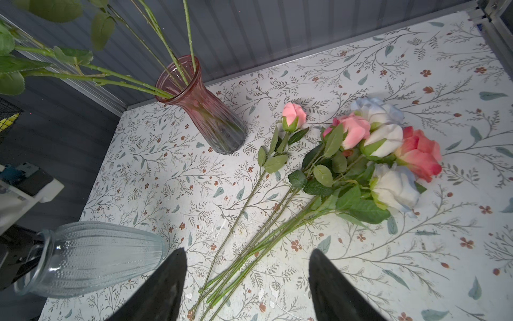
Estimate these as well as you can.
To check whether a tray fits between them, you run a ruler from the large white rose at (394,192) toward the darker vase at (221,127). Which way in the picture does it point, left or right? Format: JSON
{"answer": "left"}
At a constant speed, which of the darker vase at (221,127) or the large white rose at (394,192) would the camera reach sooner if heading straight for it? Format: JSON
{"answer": "the large white rose"}
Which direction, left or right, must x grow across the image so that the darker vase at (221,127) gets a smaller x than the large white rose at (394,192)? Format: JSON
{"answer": "right"}
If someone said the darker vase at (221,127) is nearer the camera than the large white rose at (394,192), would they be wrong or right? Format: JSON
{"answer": "wrong"}
